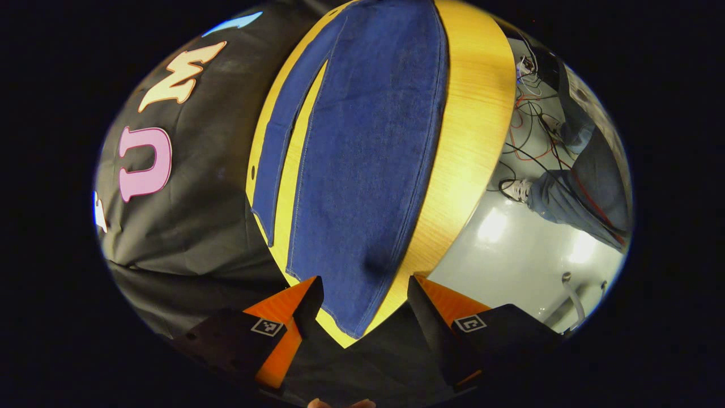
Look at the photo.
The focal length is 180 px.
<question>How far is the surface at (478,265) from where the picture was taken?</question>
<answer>Roughly 0.850 m from the viewpoint.</answer>
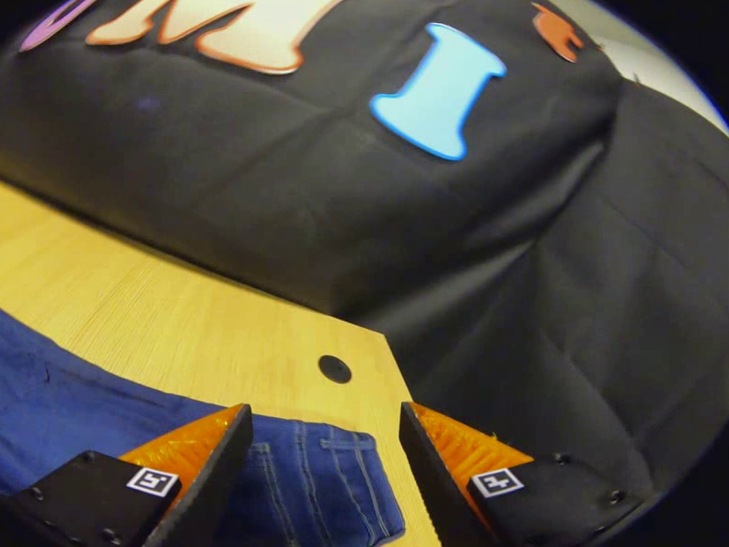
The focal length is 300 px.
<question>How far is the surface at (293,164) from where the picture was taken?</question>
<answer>Roughly 0.353 m from the viewpoint.</answer>
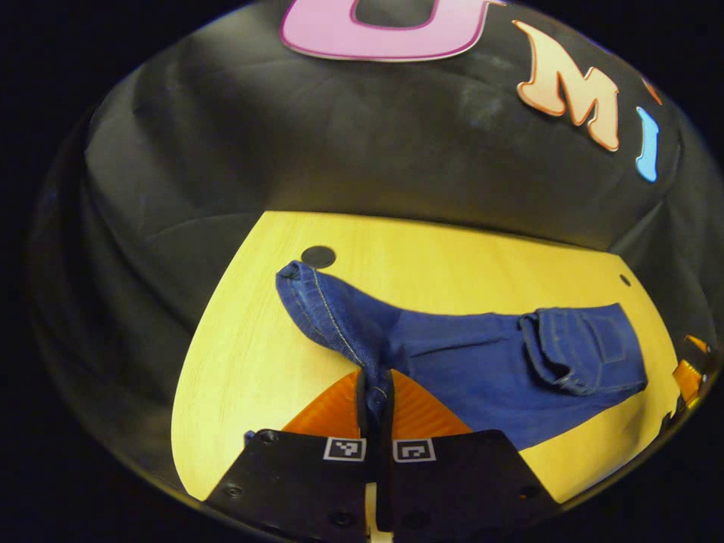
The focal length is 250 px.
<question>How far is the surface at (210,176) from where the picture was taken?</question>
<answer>Roughly 0.349 m from the viewpoint.</answer>
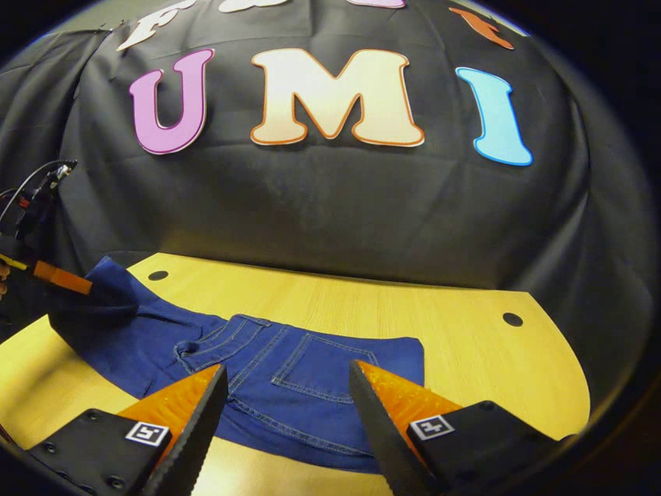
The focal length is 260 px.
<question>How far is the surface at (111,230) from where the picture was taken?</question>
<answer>Roughly 0.674 m from the viewpoint.</answer>
